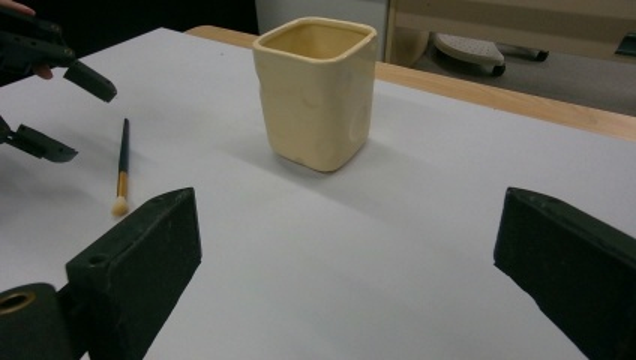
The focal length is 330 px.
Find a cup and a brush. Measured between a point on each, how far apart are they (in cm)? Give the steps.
Cup: pixel (318, 90), depth ~ 23.5 cm
Brush: pixel (122, 170), depth ~ 30.7 cm
Gap across the image ~ 19.4 cm
Depth gap = 30.7 - 23.5 = 7.2 cm
Total distance = sqrt(gap across the image**2 + depth gap**2) = sqrt(19.4**2 + 7.2**2) = 20.7 cm
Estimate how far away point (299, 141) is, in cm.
28.0
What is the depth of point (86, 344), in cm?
6.1
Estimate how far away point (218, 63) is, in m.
0.489
